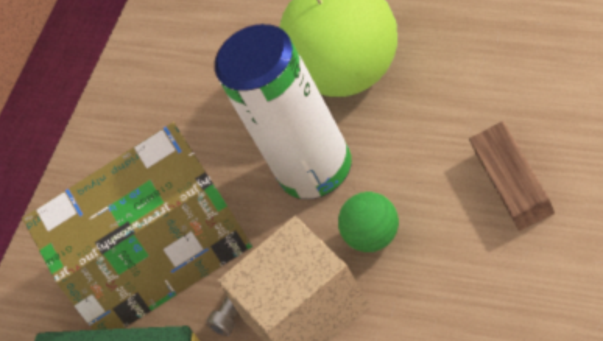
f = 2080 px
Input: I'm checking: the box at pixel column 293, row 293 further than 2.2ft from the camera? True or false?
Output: true
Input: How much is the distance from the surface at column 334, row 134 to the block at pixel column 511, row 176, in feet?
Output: 0.4ft
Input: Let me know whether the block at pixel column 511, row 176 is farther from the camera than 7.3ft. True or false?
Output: false
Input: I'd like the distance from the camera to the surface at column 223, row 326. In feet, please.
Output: 4.5ft
